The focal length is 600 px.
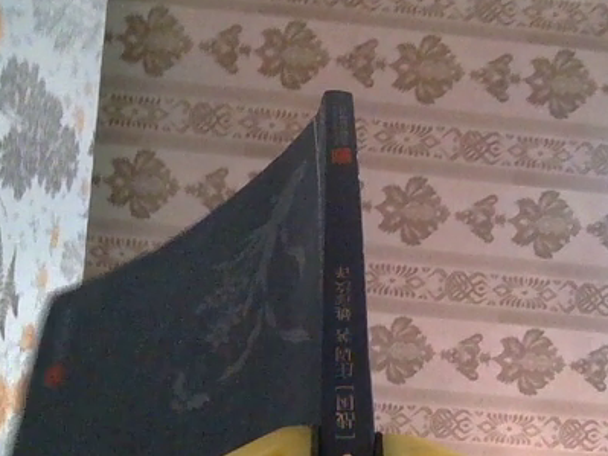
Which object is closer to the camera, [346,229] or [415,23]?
[346,229]

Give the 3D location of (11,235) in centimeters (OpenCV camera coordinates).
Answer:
(-19.1, 0.5, 39.8)

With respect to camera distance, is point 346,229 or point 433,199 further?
point 433,199

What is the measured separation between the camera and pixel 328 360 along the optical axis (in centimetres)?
9.4

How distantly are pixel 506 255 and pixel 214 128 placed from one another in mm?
319

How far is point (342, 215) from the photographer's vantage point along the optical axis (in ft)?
0.399

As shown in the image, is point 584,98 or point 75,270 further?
point 584,98

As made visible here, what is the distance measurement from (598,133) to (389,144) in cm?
21.2

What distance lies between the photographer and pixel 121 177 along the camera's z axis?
0.599 metres

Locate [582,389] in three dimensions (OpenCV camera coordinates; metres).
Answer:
(0.287, 0.166, 0.590)

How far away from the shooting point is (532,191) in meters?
0.588

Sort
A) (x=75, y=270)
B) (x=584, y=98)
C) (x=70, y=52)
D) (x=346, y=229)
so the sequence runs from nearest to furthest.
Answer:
(x=346, y=229)
(x=70, y=52)
(x=75, y=270)
(x=584, y=98)

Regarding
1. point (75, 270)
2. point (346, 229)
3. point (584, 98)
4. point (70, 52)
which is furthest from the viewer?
point (584, 98)

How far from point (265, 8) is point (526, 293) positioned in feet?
1.267

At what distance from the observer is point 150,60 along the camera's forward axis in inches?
23.51

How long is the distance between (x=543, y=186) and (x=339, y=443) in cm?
56.2

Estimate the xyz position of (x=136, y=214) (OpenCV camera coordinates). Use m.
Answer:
(-0.165, -0.013, 0.598)

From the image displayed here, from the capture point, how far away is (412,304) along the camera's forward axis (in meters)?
0.592

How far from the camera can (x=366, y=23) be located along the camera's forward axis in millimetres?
590

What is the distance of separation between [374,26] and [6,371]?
0.440 metres

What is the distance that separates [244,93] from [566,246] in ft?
1.173

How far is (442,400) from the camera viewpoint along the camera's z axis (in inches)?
23.34

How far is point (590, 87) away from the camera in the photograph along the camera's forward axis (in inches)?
23.01
